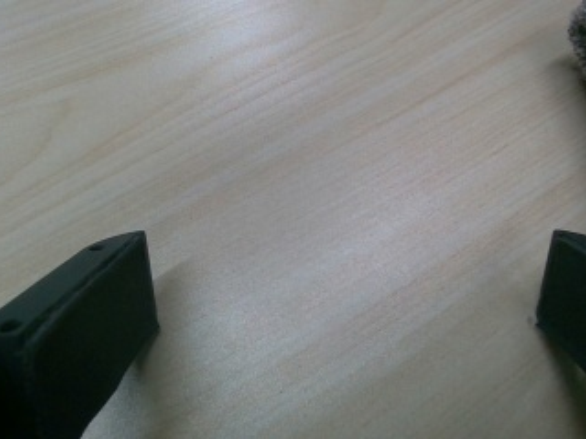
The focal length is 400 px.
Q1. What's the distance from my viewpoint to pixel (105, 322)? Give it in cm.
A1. Roughly 7.1 cm.

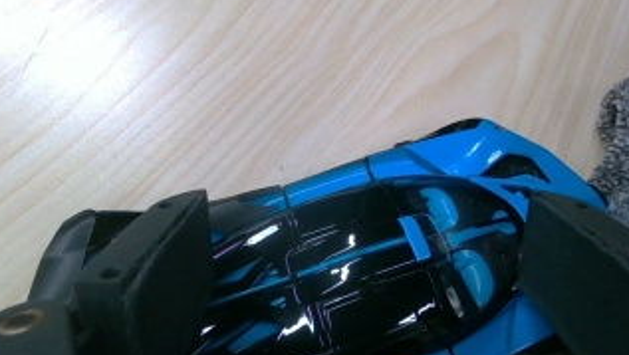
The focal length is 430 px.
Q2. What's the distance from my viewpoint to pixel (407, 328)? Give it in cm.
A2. Roughly 9.3 cm.

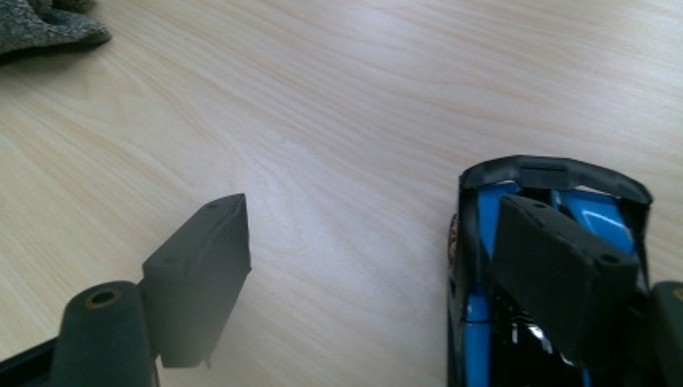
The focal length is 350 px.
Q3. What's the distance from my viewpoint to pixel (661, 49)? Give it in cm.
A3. Roughly 20.2 cm.

